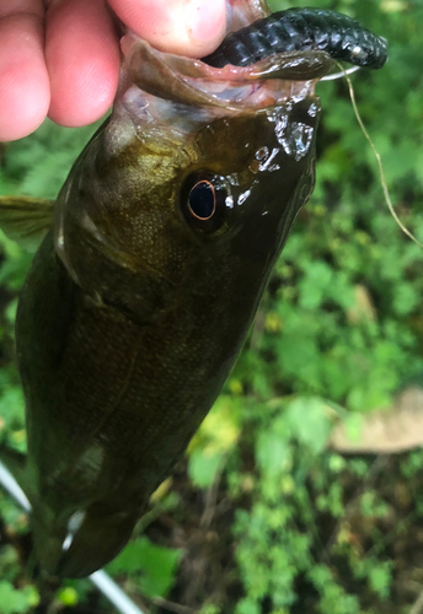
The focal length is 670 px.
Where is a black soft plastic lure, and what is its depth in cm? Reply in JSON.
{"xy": [301, 38], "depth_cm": 18.2}
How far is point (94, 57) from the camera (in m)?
0.224
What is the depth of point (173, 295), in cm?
19.7
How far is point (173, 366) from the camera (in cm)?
21.4
